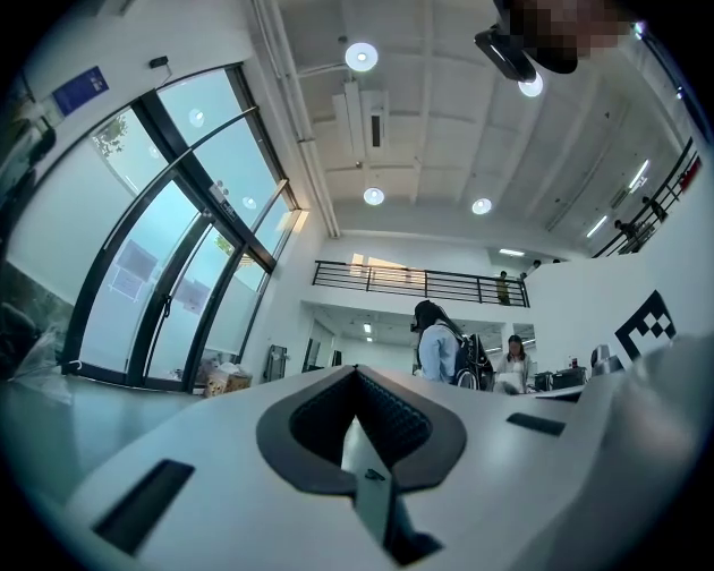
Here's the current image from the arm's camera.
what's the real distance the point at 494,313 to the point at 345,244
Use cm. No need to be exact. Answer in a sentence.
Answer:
As the crow flies, the point at 494,313 to the point at 345,244 is 479 centimeters.
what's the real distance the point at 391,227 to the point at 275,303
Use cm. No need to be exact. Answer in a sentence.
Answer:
As the crow flies, the point at 391,227 to the point at 275,303 is 385 centimeters.
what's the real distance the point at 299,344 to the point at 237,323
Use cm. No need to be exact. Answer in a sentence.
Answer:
As the crow flies, the point at 299,344 to the point at 237,323 is 215 centimeters.
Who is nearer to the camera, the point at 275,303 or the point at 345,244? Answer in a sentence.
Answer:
The nearer to the camera, of the point at 275,303 and the point at 345,244, is the point at 275,303.
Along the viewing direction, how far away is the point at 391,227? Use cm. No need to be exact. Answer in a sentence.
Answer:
The point at 391,227 is at a depth of 502 centimeters.
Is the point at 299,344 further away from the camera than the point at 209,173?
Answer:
Yes
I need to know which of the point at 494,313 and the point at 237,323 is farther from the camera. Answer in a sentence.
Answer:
Given the point at 494,313 and the point at 237,323, the farther one from the lens is the point at 494,313.
